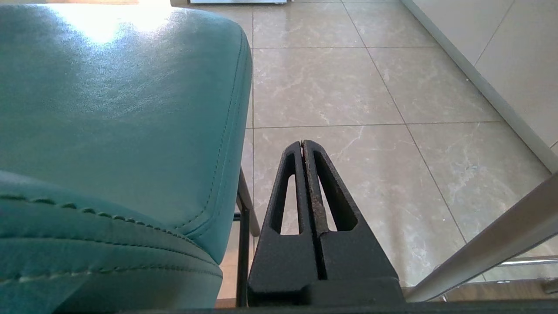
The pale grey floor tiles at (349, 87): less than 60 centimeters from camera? no
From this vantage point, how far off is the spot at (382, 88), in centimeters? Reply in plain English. The z-distance from the camera to the spot at (382, 88) is 130.1 centimeters.
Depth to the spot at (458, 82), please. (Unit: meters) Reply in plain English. The camera is separated from the spot at (458, 82) by 1.332 meters.
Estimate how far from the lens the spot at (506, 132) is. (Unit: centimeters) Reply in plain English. From the viewpoint of this photo, the spot at (506, 132) is 111.4 centimeters away.
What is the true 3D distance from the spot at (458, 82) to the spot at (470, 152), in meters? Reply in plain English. distance from the spot at (458, 82) to the spot at (470, 152) is roughly 0.467 meters
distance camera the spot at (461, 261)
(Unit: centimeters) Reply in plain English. The spot at (461, 261) lies at roughly 47.2 centimeters from the camera.
